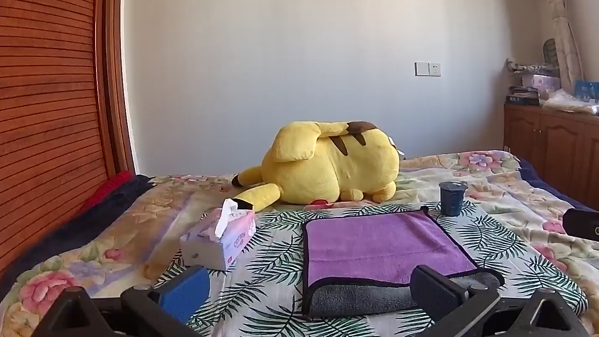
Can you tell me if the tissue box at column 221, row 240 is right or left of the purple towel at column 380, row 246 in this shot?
left
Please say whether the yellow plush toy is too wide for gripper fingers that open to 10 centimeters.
Yep
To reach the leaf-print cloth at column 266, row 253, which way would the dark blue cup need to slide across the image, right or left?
left
